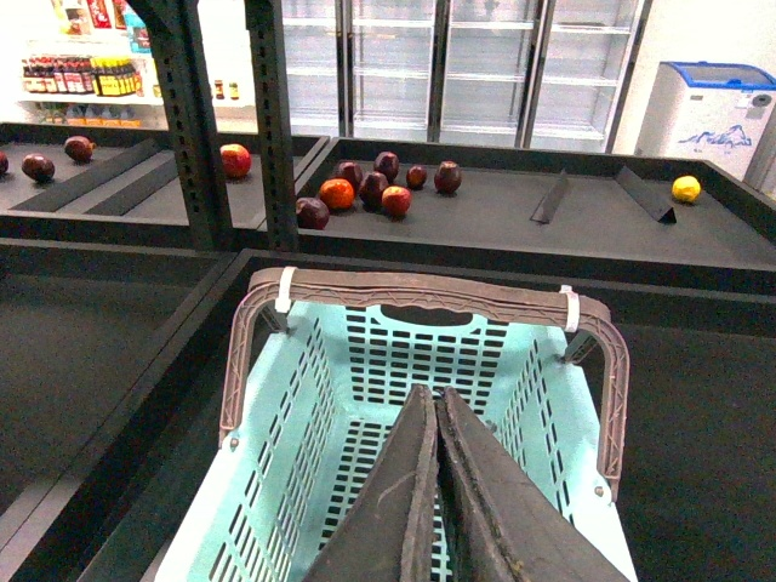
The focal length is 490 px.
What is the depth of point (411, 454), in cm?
7.7
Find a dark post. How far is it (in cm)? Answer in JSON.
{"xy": [273, 53], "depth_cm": 69.9}
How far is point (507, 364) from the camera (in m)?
0.580
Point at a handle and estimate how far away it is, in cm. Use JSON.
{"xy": [335, 287], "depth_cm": 35.3}
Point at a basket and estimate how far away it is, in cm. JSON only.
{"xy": [330, 381], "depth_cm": 59.9}
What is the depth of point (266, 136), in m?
0.766
